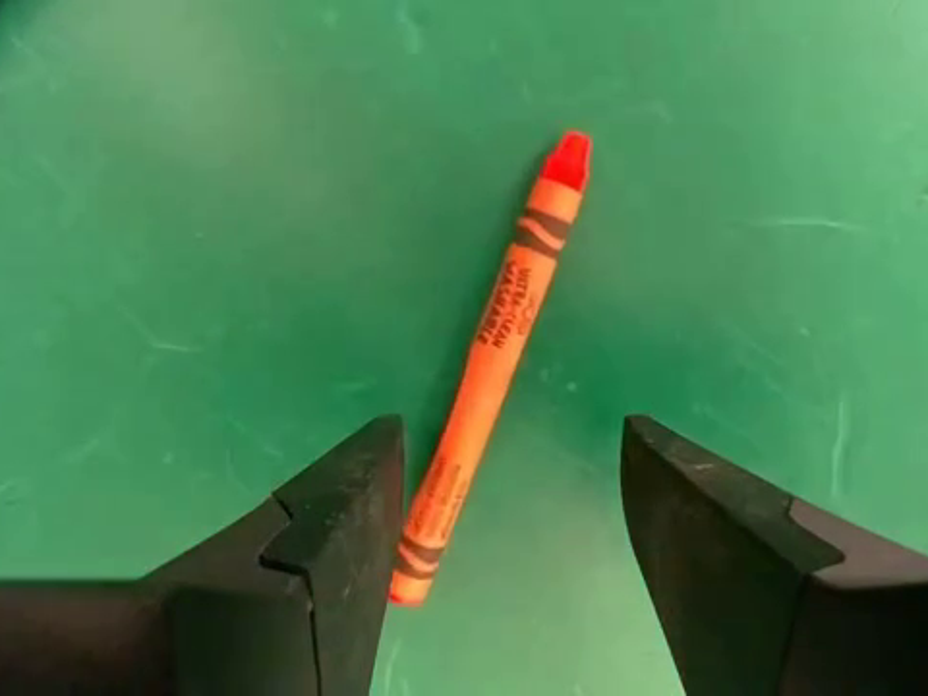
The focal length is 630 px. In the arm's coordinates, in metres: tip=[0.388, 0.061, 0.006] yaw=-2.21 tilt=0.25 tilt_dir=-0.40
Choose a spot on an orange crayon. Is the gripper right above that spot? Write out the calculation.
Orange crayon: pixel (499, 368)
Where the gripper would land: (526, 437)
Gap right in the picture ~ -0.005 m
Gap up in the picture ~ 0.015 m
Picture right, in the arm's axes = (cos(yaw), sin(yaw)) = (cos(-2.21), sin(-2.21)) = (-0.597, -0.803)
Picture up, in the arm's axes = (-sin(yaw), cos(yaw)) = (0.803, -0.597)
Move = gap right * picture right + gap up * picture up = -0.005 * (-0.597, -0.803) + 0.015 * (0.803, -0.597) = (0.015, -0.005) m
New position = tip + move = (0.388, 0.061) + (0.015, -0.005) = (0.403, 0.056) m
Length of the move = sqrt(0.015**2 + (-0.005)**2) = 0.016 m
Lined up (within 0.02 m)? 0.016 < 0.02, so yes
